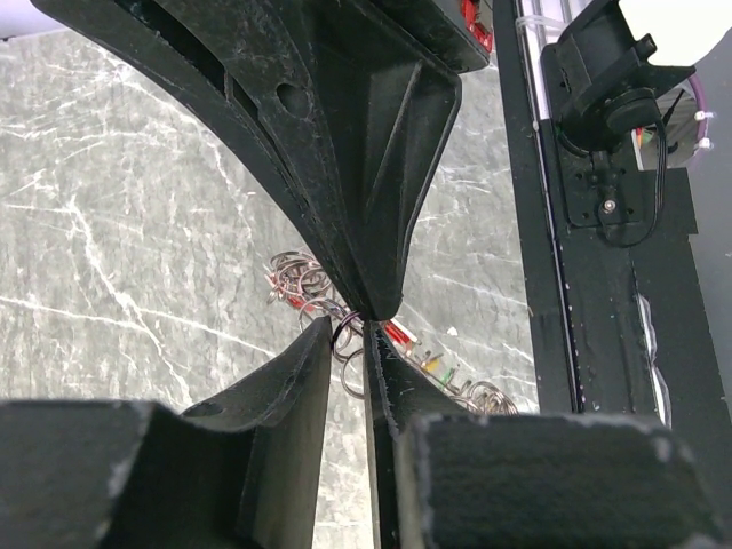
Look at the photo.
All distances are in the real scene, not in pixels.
What is the direct line distance between the spot at pixel x=422, y=350 and the spot at pixel x=625, y=215?
Roughly 229 millimetres.
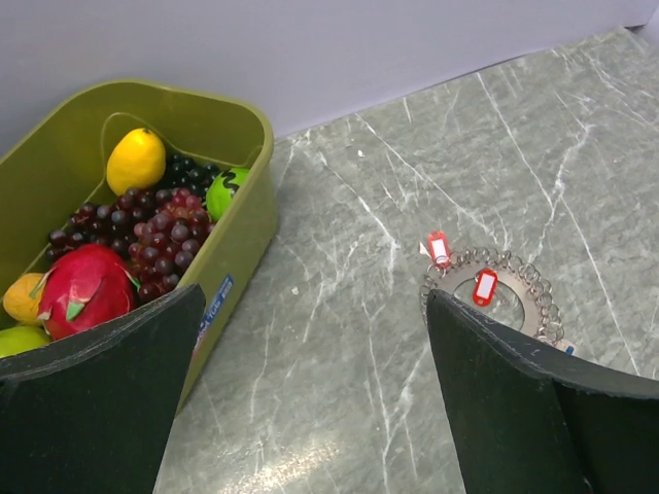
What is the direct line distance between the spot at pixel x=626, y=47 and the spot at pixel x=395, y=358?
Roughly 736 millimetres.
